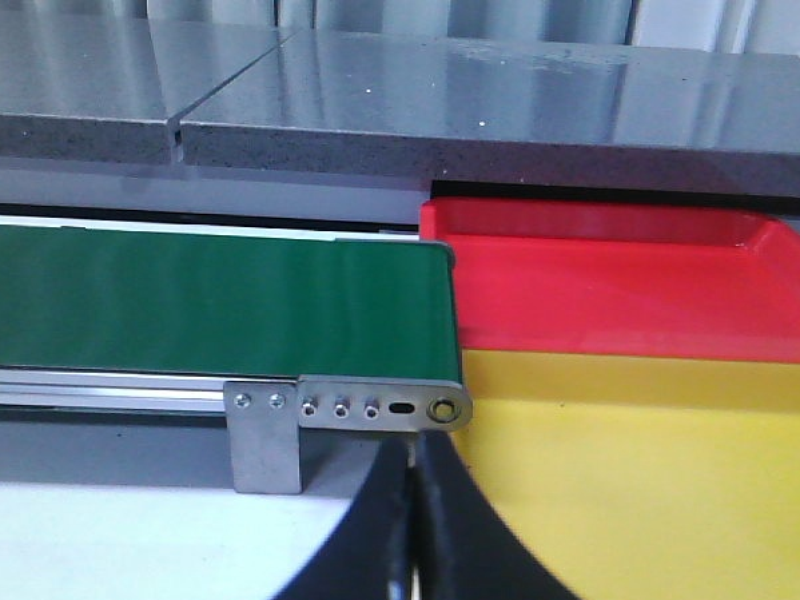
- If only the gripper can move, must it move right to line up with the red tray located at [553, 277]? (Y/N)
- Y.
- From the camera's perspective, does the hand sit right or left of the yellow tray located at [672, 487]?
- Left.
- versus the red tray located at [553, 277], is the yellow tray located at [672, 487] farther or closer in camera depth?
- Closer.
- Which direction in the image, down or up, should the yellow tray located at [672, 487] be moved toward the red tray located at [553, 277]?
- Up.
